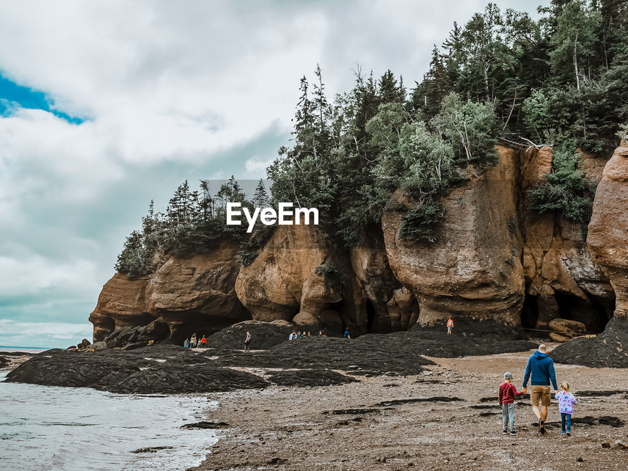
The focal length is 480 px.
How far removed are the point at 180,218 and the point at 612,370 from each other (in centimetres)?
4395

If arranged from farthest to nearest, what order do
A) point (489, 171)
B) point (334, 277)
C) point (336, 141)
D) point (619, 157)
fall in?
point (336, 141), point (334, 277), point (489, 171), point (619, 157)

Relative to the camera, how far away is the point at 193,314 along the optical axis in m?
47.6

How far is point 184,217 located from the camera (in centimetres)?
5205

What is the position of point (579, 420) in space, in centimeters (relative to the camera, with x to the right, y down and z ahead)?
(547, 381, 979)

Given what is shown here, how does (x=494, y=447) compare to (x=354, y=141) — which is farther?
(x=354, y=141)

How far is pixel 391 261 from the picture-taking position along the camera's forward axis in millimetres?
32869

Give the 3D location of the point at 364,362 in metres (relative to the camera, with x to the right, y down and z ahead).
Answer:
(2.48, 6.03, 23.33)

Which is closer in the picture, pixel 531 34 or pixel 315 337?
pixel 315 337

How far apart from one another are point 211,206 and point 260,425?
38461 mm

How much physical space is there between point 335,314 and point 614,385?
1013 inches

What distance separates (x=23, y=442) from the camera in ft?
37.7

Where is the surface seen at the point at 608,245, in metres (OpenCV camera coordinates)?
(15.70, 0.52, 24.83)

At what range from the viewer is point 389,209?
109 ft

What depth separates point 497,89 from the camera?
39.3 metres

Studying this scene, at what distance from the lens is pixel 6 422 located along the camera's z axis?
13932 mm

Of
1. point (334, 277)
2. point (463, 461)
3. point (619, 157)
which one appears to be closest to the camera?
point (463, 461)

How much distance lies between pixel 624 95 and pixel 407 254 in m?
17.8

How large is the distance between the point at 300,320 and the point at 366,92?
23691 millimetres

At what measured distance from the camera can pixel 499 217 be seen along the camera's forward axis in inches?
1233

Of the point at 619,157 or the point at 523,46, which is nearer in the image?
the point at 619,157

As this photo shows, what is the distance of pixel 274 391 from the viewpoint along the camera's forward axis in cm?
1862

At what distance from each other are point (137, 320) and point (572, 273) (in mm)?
45341
